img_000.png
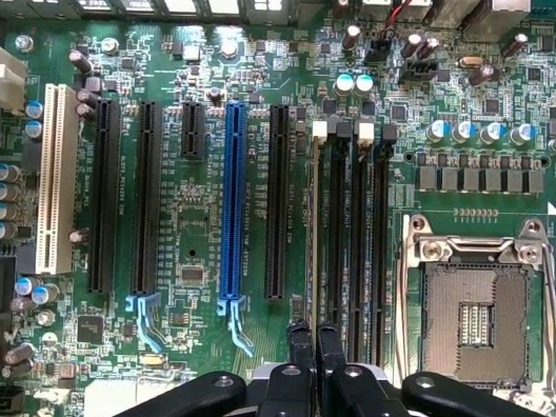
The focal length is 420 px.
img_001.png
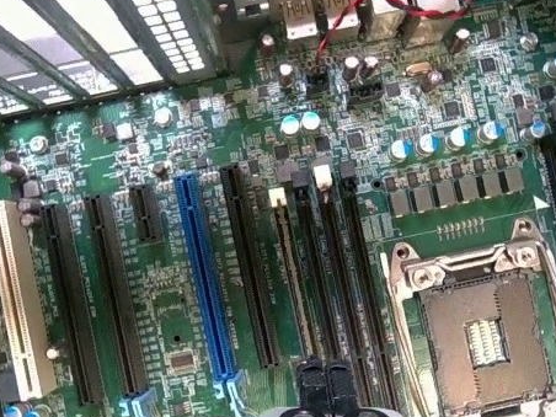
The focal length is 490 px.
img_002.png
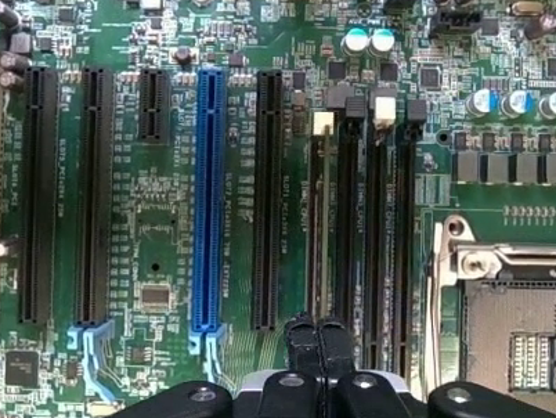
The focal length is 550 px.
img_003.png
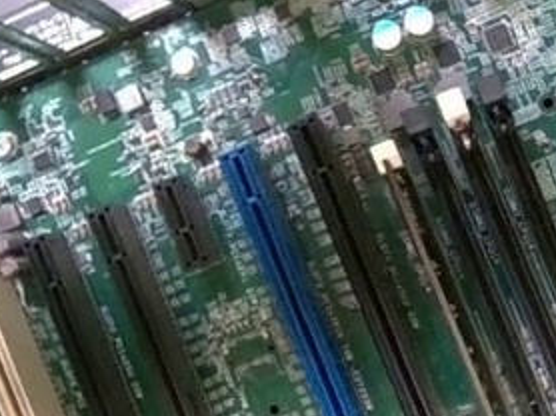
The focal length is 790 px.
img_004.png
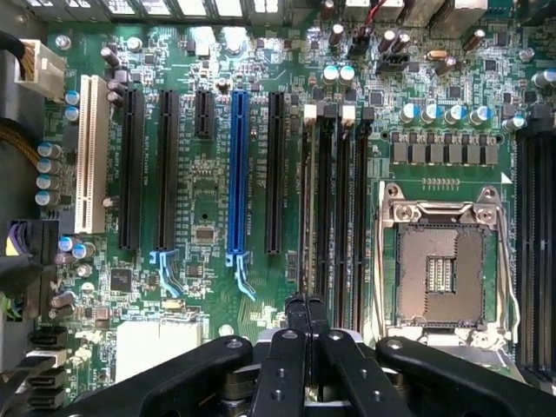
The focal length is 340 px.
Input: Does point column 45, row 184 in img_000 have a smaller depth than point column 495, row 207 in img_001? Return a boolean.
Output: true
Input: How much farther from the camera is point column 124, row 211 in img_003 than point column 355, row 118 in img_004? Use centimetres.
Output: 5.0 centimeters
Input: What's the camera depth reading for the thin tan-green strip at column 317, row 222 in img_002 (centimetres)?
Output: about 19.3 centimeters
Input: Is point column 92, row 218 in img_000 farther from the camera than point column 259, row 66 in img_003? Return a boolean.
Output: false
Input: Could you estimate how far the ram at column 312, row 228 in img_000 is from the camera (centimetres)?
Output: about 19.4 centimeters
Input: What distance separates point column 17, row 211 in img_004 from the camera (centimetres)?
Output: about 18.5 centimeters
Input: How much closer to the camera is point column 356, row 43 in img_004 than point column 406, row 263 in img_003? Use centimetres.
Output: 2.8 centimeters
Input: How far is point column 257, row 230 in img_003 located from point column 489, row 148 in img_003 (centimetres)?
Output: about 6.6 centimeters
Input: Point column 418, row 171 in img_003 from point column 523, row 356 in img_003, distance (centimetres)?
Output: about 5.7 centimeters
